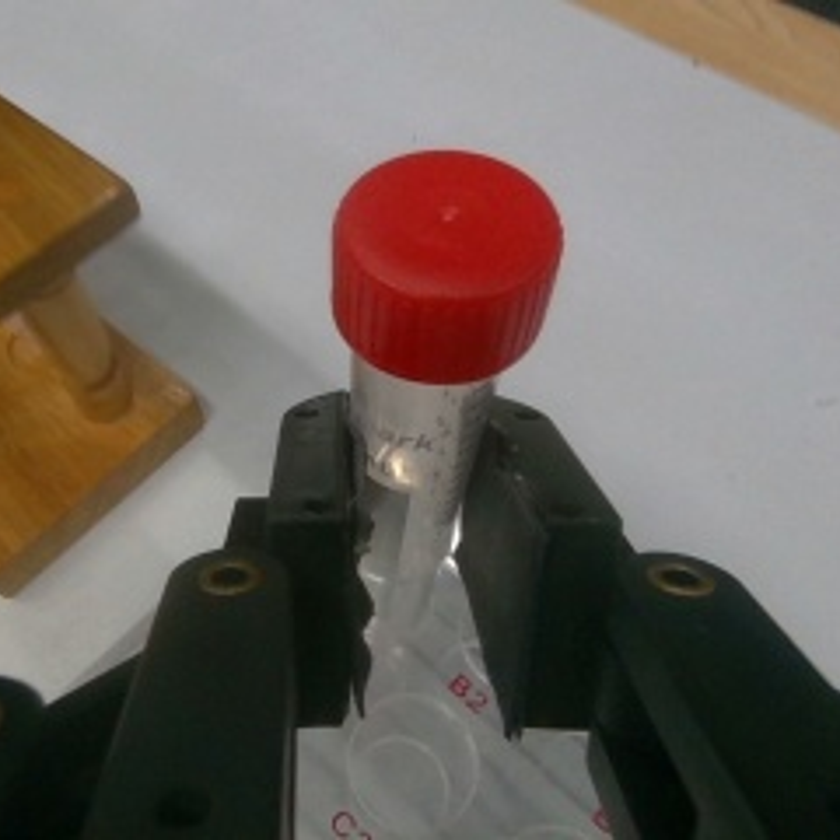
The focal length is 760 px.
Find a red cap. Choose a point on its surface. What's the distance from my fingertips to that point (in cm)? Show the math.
Where the fingertips would meet: at (394, 463), depth ≈ 11.2 cm
Red cap: at (446, 218), depth ≈ 5.5 cm
Forward = object depth - fingertip depth = 5.5 - 11.2 = -5.7 cm
Right of the fingertips ≈ -0.1 cm
Down from the fingertips ≈ -2.1 cm
Total distance = √(forward² + right² + down²) = √((-5.7)² + (-0.1)² + (-2.1)²) = 6.1 cm
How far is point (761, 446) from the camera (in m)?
0.205
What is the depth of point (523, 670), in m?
0.079
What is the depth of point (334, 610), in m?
0.077
